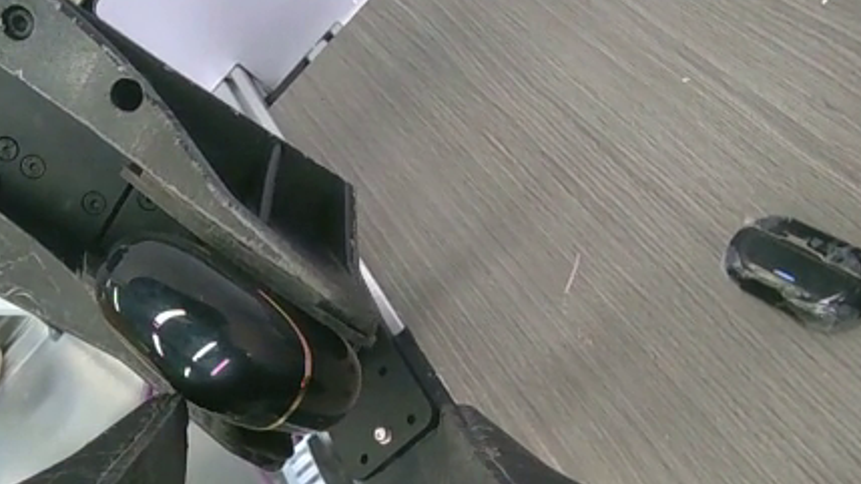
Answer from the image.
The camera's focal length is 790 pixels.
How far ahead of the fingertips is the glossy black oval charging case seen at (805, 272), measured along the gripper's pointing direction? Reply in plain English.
Looking down the gripper's axis, the fingertips are behind the glossy black oval charging case seen at (805, 272) by 16.0cm.

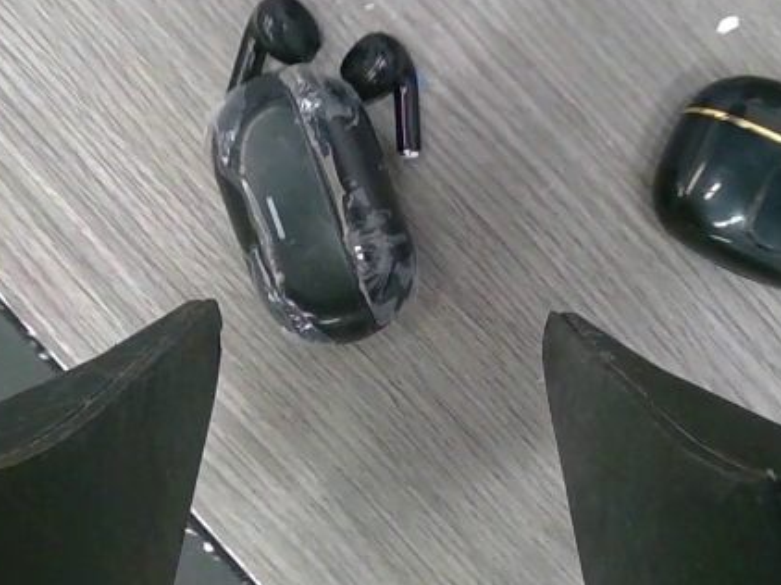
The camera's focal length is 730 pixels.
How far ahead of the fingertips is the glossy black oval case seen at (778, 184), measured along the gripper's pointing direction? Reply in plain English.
Looking down the gripper's axis, the fingertips are behind the glossy black oval case seen at (778, 184) by 3.2cm.

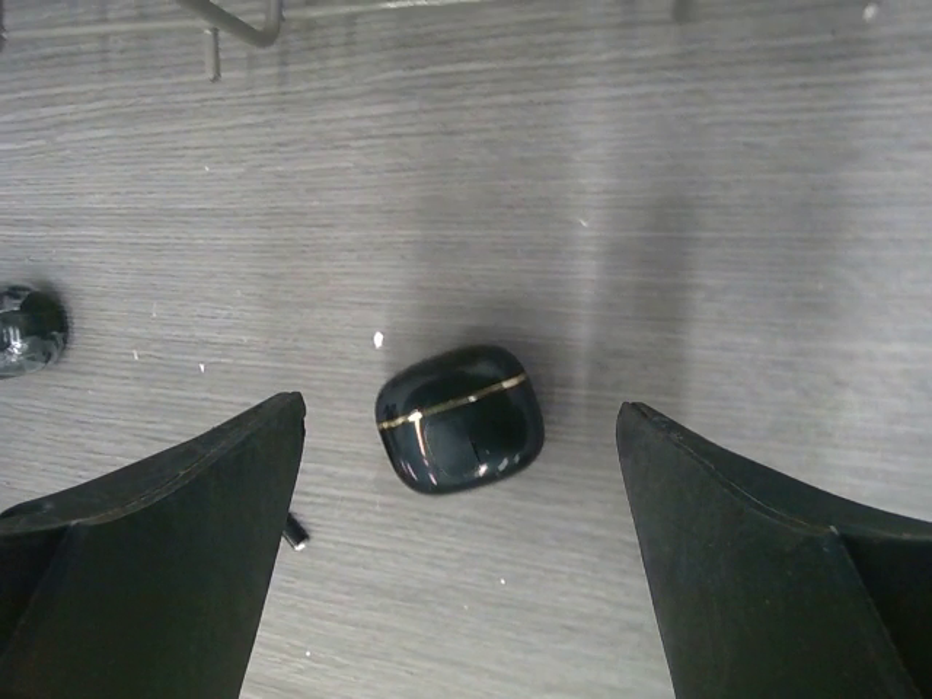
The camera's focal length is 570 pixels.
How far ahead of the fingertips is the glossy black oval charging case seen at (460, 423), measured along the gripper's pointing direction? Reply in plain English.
Looking down the gripper's axis, the fingertips are behind the glossy black oval charging case seen at (460, 423) by 1.2cm.

